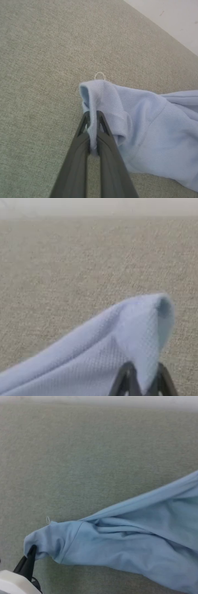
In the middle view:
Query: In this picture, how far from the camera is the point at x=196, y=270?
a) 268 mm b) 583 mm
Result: a
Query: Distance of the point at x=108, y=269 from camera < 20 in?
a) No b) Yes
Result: b
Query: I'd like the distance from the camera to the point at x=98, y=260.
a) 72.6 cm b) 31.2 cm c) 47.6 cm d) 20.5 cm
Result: b
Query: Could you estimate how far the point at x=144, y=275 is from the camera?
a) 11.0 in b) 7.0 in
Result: a
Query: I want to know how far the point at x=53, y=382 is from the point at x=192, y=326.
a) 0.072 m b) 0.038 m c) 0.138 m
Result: c
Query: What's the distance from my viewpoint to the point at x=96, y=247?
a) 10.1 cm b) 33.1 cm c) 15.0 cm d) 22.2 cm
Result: b
